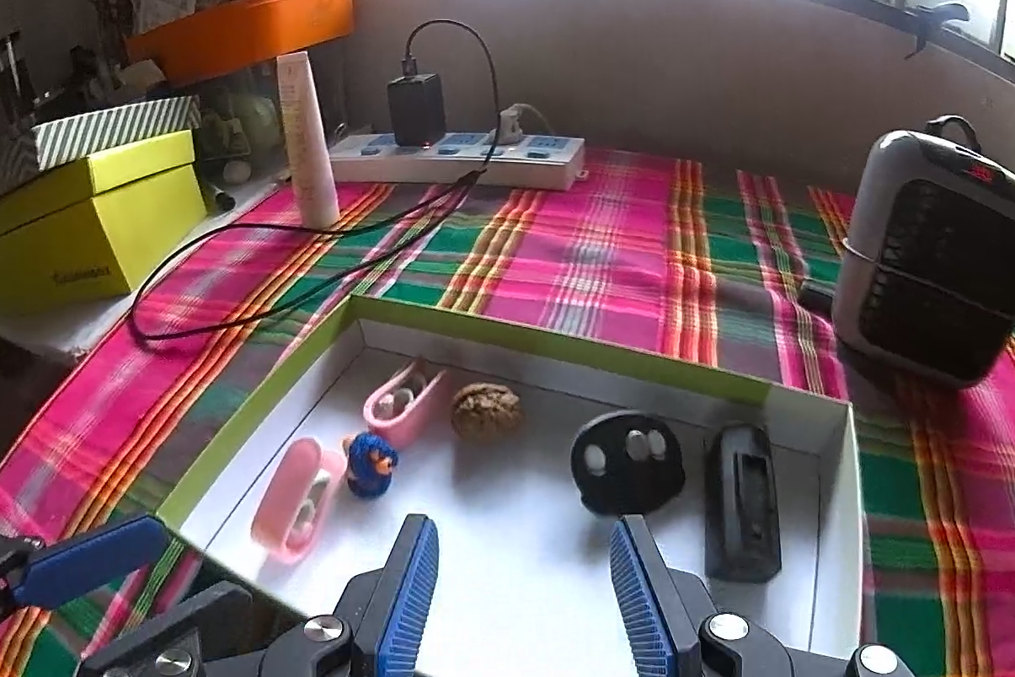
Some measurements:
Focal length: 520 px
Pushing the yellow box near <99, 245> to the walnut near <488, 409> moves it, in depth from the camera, closer
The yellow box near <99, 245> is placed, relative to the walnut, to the left in this shot.
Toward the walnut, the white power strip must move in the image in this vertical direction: down.
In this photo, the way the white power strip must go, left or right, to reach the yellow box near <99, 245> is left.
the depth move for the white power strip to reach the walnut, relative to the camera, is closer
